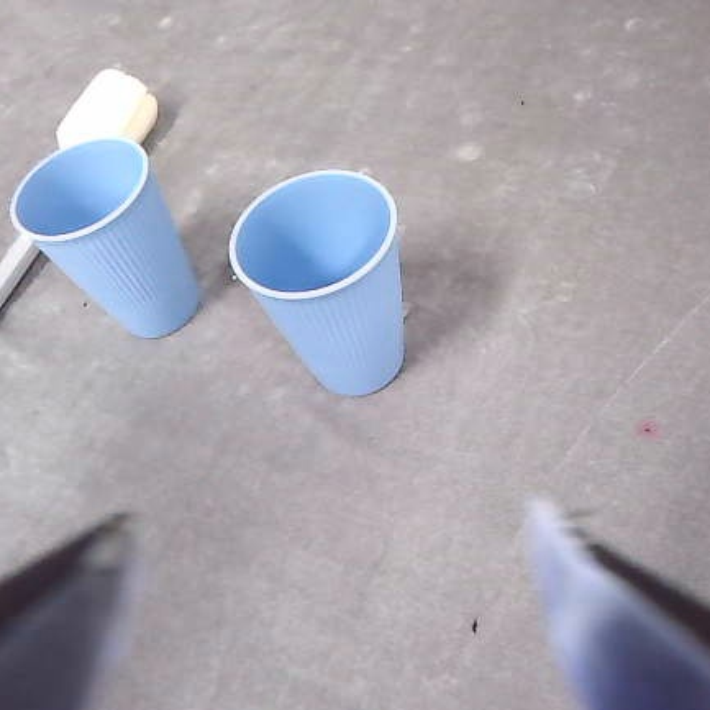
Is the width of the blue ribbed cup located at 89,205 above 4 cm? yes
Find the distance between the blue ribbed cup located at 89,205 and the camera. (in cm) 45.7
